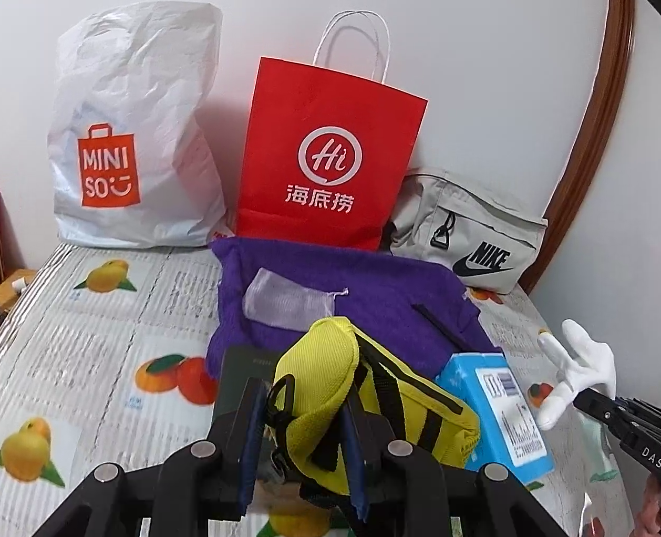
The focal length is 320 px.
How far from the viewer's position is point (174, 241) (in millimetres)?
391

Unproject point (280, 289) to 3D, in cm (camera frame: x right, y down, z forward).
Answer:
(-6.1, 2.6, 38.9)

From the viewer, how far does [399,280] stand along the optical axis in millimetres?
497

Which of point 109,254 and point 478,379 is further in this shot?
point 109,254

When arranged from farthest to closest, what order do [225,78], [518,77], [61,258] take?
[518,77] → [225,78] → [61,258]

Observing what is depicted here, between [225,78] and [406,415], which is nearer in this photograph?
[406,415]

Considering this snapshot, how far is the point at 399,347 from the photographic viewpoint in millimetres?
380

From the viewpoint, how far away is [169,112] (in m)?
0.287

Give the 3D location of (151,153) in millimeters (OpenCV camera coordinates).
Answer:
(-190, -131, 297)

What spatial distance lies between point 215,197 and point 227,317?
0.665 ft

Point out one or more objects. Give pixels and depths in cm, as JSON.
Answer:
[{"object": "desk", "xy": [84, 361], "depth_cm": 23.7}, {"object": "red bag", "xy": [331, 151], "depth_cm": 41.6}]

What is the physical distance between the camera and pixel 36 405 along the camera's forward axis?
0.179 meters

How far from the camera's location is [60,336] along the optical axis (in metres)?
0.246

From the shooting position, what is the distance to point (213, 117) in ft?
1.507

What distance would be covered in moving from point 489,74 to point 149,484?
70.6 cm

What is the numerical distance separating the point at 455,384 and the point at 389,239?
1.071 ft

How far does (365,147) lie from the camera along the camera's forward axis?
1.375 ft

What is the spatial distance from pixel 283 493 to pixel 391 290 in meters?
0.349
